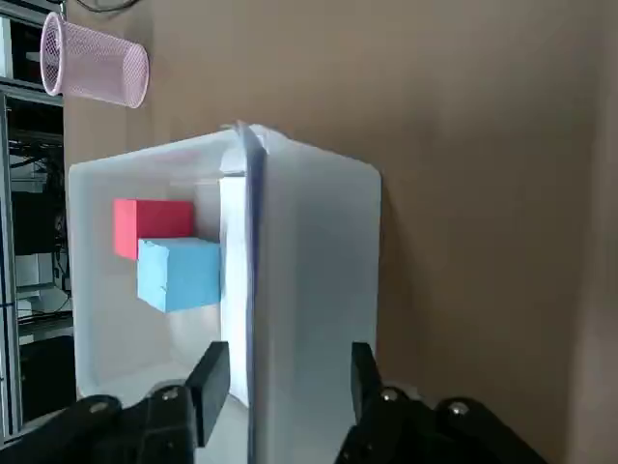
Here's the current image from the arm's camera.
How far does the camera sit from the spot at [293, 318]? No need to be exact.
It's about 18 cm away.

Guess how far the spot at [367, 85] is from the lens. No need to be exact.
Roughly 25 cm.

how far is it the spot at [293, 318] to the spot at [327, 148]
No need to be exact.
They're about 14 cm apart.

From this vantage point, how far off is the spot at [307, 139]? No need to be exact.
Around 29 cm.

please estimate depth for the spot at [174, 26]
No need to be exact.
Somewhere near 42 cm.

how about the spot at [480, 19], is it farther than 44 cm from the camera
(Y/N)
N

